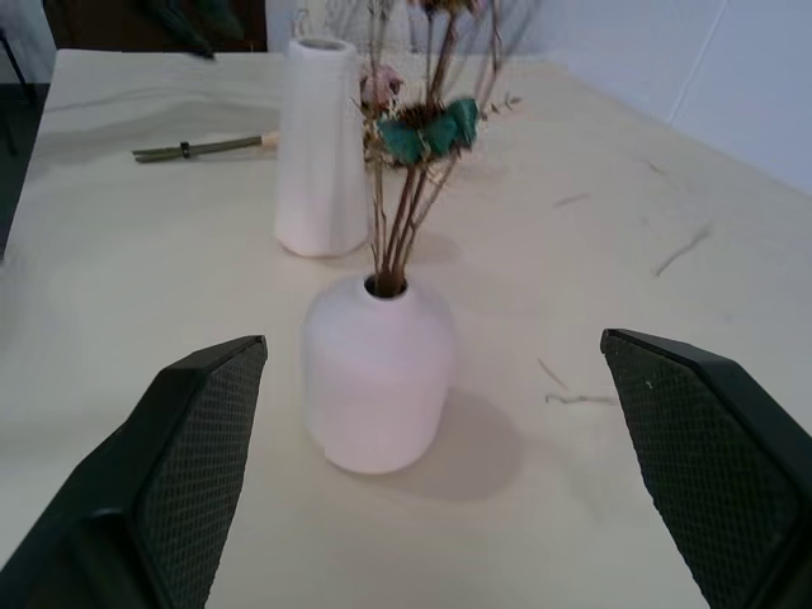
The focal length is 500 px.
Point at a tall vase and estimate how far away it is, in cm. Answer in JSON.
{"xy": [378, 354], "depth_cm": 21.4}
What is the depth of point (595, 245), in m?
0.460
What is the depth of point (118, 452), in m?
0.061
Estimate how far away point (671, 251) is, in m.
0.468
